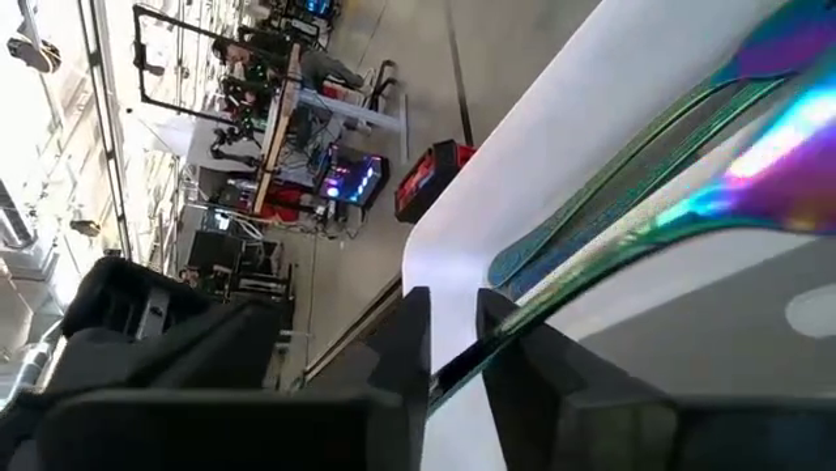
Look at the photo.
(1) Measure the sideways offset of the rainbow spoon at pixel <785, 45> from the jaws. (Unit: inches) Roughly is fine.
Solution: right 4 in
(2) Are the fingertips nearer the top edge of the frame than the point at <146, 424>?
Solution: yes
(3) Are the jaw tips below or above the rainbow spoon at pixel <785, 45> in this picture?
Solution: below
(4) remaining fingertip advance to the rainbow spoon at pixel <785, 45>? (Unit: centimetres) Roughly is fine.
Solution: ~3 cm
